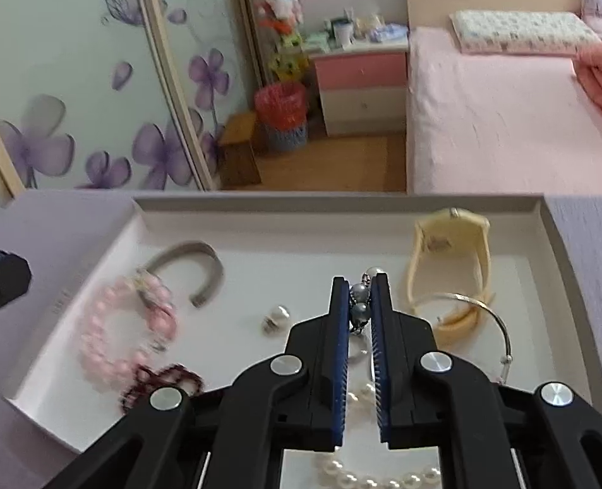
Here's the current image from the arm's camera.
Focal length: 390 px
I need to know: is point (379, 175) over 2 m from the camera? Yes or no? No
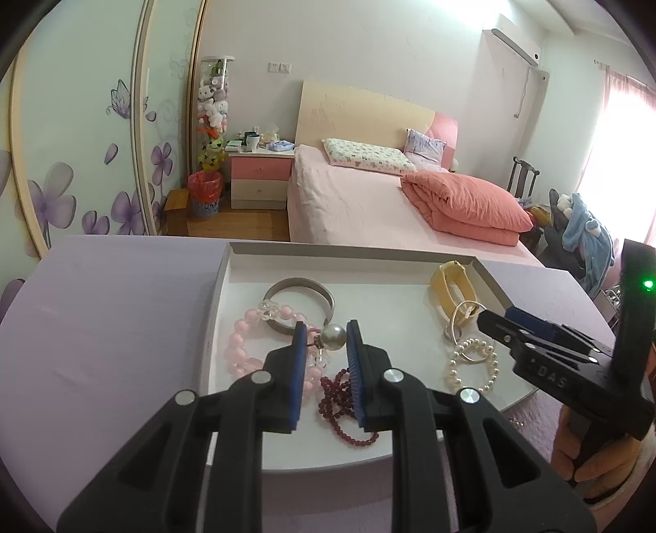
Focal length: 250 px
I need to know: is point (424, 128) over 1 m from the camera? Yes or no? Yes
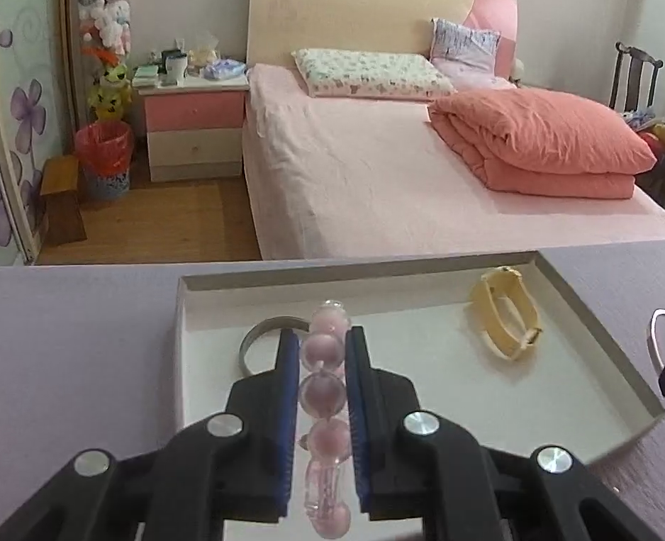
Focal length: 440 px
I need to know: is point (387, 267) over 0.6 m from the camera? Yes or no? No
